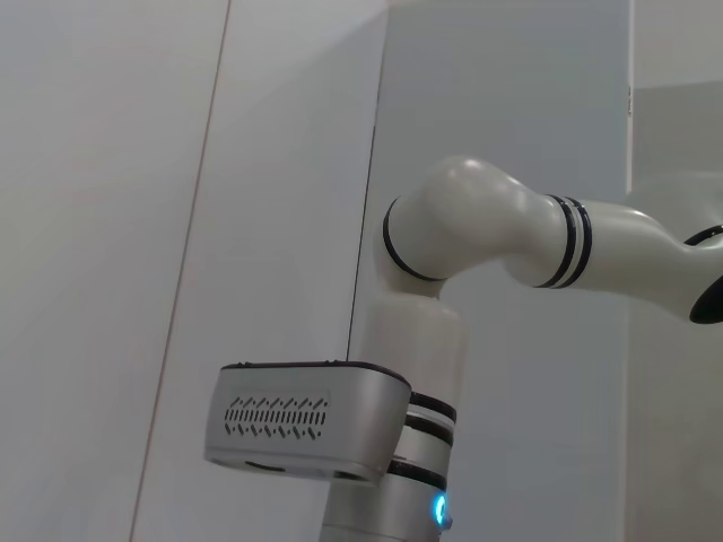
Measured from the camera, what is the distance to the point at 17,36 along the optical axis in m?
0.548

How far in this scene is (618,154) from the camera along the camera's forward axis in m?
0.974

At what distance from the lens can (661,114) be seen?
2004 mm

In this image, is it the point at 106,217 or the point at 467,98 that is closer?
the point at 106,217

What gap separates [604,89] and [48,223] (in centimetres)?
78.5

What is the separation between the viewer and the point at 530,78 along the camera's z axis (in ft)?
3.443

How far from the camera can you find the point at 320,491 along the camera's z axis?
0.955m

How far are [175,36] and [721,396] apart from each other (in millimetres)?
1719

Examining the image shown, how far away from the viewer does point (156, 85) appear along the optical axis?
684 millimetres

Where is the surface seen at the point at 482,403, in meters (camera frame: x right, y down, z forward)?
(0.176, 0.177, 0.940)

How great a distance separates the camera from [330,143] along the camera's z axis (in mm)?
989

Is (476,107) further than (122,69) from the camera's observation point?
Yes

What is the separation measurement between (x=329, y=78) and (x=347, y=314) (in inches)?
13.59

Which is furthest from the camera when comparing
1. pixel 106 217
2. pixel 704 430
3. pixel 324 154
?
pixel 704 430

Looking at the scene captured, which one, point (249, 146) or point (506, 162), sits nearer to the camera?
point (249, 146)

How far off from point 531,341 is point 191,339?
46.7cm

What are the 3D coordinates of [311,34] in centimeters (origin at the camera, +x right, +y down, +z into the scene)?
(-5.8, -32.9, 94.7)

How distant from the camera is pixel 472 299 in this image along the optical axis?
98.6cm

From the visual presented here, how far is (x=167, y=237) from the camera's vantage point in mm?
694

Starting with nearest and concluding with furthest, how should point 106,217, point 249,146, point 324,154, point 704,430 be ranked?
point 106,217 < point 249,146 < point 324,154 < point 704,430

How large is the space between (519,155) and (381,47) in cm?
30.6

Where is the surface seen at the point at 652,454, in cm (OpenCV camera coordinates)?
(80.5, 48.7, 187.5)

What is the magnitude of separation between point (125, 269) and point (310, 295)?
330 millimetres
